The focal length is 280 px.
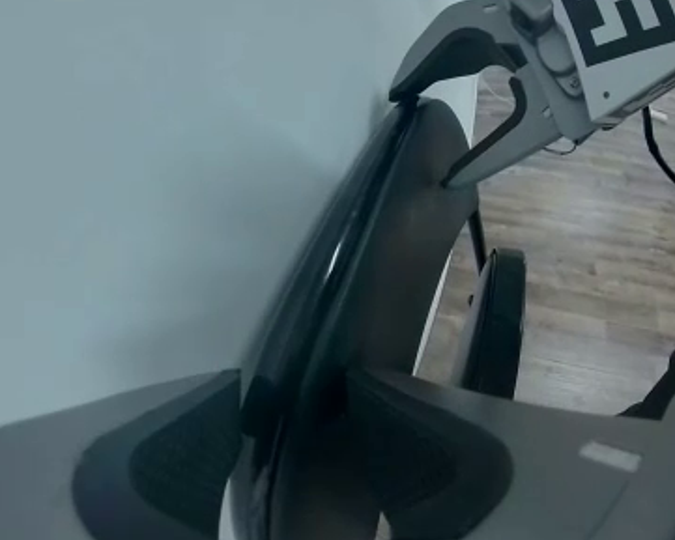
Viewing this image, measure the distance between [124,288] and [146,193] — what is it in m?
0.035

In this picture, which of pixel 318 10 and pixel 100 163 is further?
pixel 318 10

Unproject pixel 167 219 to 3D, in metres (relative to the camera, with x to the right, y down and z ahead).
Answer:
(-0.062, -0.018, 0.091)

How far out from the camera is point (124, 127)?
0.066 m

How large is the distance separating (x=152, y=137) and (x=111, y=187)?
2.3cm

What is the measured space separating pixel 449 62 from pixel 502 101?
2329 mm

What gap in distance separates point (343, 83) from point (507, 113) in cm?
221.9

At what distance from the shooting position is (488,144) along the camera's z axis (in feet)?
0.562

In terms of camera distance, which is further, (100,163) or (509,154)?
(509,154)

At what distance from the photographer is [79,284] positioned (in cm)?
6.7

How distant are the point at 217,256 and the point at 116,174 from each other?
2.19 inches

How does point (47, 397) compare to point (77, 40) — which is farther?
point (47, 397)

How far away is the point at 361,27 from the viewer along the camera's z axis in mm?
171

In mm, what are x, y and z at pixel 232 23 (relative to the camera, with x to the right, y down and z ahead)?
(-40, -103, 86)

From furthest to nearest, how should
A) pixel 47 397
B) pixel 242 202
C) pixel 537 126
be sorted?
1. pixel 537 126
2. pixel 242 202
3. pixel 47 397

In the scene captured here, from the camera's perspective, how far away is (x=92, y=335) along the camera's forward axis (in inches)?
2.95

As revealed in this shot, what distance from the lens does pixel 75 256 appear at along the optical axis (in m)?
0.064

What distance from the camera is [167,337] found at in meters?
0.103

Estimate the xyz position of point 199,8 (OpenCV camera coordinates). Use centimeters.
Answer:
(-4.9, -9.8, 7.1)

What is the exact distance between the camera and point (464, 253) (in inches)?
45.33

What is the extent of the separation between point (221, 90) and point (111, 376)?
12.3 centimetres

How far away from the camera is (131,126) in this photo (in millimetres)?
68

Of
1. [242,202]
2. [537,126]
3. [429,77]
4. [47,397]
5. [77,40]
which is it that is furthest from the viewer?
[429,77]
